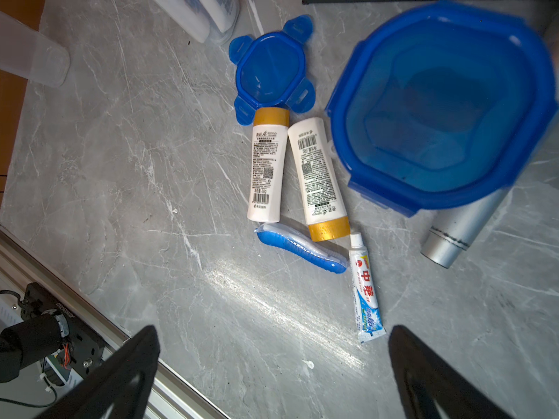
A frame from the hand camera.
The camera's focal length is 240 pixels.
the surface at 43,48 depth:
13.8 inches
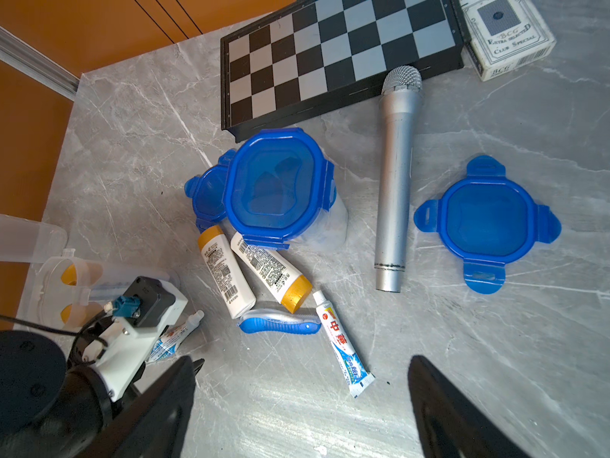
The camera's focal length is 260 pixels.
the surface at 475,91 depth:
11.7 inches
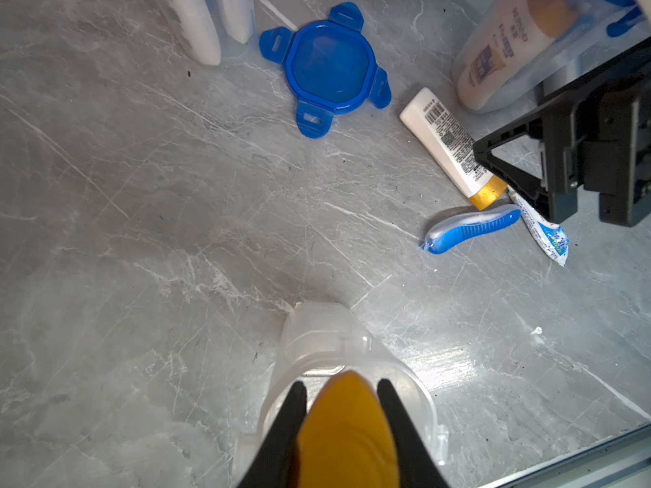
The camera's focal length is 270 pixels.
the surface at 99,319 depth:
9.1 inches
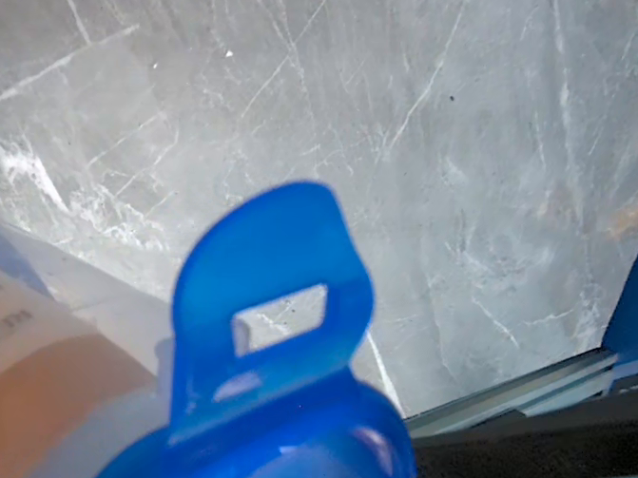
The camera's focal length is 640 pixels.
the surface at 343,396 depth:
3.8 inches
